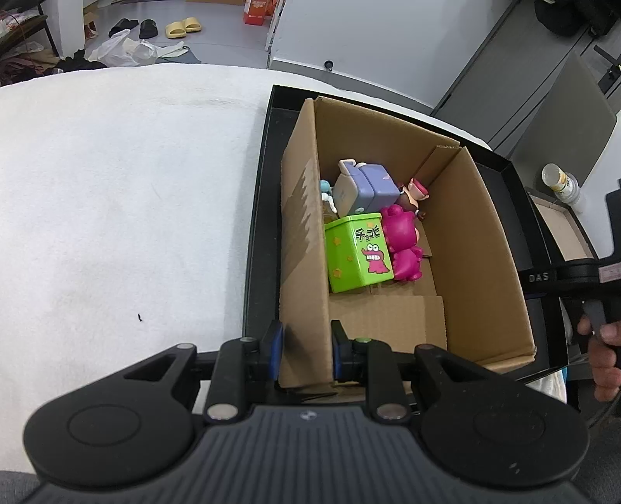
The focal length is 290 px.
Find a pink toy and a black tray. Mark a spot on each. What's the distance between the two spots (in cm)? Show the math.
Pink toy: pixel (399, 230), depth ≈ 23.2 cm
Black tray: pixel (529, 239), depth ≈ 36.2 cm
Gap across the image ≈ 27.7 cm
Depth gap = 36.2 − 23.2 = 13.0 cm
Total distance = √(gap across the image² + depth gap²) = √(27.7² + 13.0²) = 30.6 cm
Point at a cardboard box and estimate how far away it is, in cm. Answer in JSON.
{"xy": [466, 305], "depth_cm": 21.9}
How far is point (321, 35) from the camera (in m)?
1.021
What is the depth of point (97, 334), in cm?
16.7
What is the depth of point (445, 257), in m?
0.250
